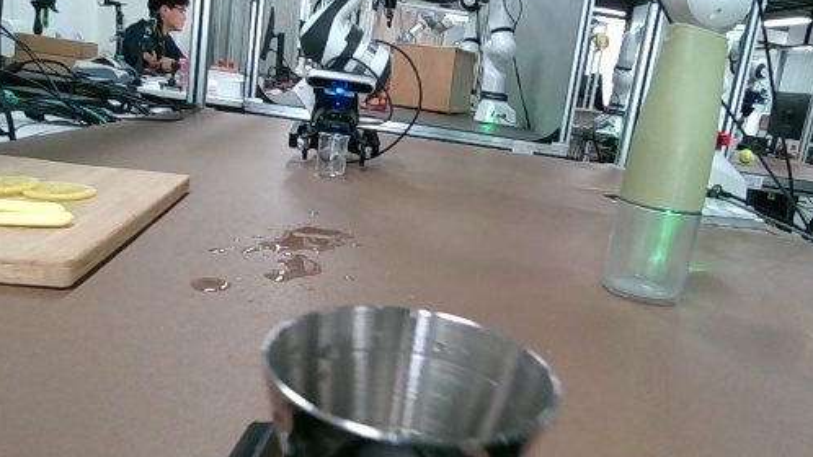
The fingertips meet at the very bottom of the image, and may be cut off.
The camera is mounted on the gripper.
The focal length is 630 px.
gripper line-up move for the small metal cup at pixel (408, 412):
right 0.3 in and up 0.9 in
